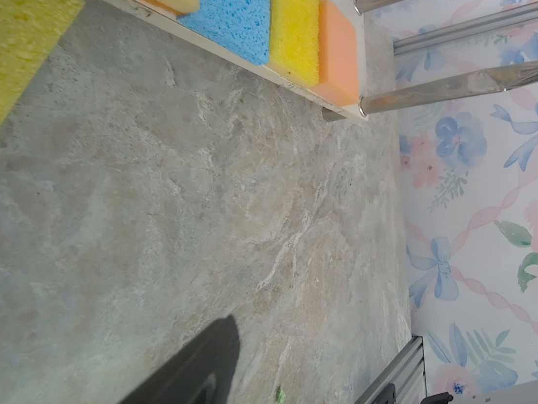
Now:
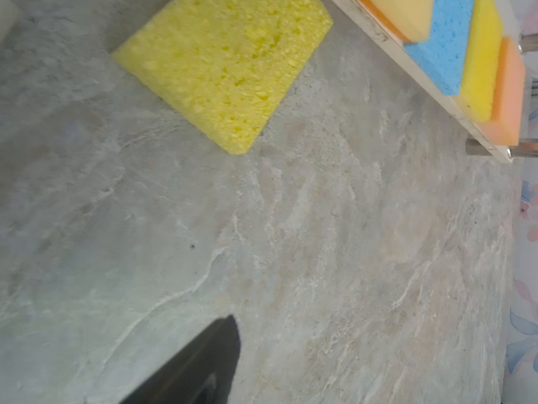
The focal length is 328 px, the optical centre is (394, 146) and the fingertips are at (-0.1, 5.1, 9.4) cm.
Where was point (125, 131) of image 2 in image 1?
out of view
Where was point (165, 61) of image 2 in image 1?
out of view
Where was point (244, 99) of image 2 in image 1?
out of view
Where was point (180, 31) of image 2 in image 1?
out of view
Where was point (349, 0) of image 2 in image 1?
out of view
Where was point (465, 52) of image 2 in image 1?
[269, 17]
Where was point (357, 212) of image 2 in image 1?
[187, 204]
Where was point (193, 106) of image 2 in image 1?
out of view
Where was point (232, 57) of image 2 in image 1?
out of view
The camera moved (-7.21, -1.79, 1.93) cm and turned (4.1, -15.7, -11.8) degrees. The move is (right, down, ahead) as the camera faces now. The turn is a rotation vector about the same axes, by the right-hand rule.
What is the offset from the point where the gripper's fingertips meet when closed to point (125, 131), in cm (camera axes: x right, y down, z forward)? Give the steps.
Same point in image 1: out of view, so can't triangulate
Depth ≈ 16.4 cm
Right of the camera = (x - centre x) * depth / focal length = (125 - 394) * 16.4 / 328 = -13.4 cm
Down from the camera = (y - centre y) * depth / focal length = (131 - 146) * 16.4 / 328 = -0.7 cm
From the fingertips = (right, down, depth) - fingertips = (-13.4, -0.7, 16.4) - (-0.1, 5.1, 9.4) = (-13.3, -5.8, 7.0) cm
Between the fingers? no
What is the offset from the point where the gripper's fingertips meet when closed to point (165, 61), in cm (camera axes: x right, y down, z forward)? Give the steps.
Same point in image 1: out of view, so can't triangulate
Depth ≈ 16.4 cm
Right of the camera ≈ -11.4 cm
Down from the camera ≈ -4.0 cm
From the fingertips = (right, down, depth) - fingertips = (-11.4, -4.0, 16.4) - (-0.1, 5.1, 9.4) = (-11.3, -9.1, 7.0) cm
Between the fingers? no
